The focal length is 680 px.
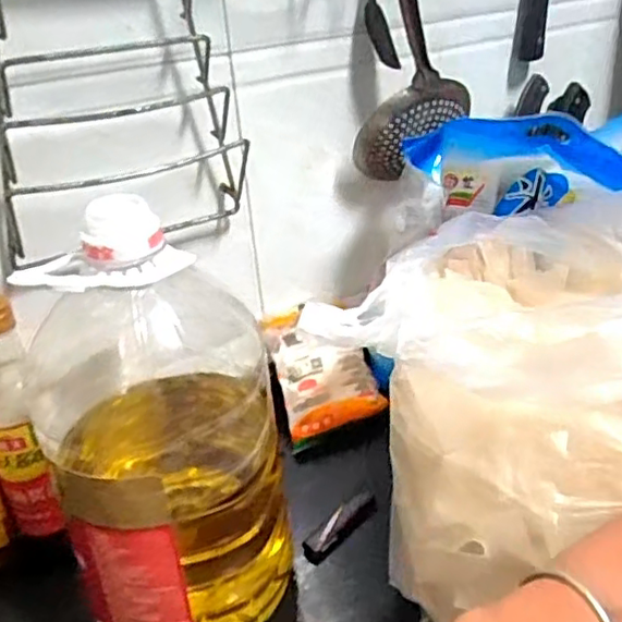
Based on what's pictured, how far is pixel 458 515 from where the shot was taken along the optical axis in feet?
1.546

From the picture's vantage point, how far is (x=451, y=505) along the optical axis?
1.557ft

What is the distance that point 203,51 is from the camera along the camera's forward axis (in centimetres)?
54.6

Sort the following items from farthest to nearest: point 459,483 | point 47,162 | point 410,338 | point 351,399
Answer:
point 351,399, point 47,162, point 459,483, point 410,338

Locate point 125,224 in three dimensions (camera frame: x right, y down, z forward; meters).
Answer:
(-0.113, -0.054, 0.424)

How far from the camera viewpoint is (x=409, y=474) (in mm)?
513

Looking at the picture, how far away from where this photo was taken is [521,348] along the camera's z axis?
407 mm

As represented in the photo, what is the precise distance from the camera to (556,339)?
403mm

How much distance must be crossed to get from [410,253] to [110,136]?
0.903 ft

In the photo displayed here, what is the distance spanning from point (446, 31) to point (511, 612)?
1.944 feet

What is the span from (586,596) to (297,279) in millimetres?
484

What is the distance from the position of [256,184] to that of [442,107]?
0.206m

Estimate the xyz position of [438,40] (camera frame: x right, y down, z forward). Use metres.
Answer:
(0.142, -0.302, 0.722)

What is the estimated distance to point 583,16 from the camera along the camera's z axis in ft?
2.620

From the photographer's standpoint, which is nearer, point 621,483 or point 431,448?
point 621,483

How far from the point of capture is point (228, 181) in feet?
2.126

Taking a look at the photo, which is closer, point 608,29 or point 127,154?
point 127,154

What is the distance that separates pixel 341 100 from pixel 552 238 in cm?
25.8

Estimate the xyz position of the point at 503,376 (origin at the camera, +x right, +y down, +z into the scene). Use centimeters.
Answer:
(11.9, 4.0, 41.5)

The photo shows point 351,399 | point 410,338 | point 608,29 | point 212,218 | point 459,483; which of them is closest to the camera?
point 410,338

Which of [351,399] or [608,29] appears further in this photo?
[608,29]

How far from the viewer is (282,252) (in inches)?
29.08

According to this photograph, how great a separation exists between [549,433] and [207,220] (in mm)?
374
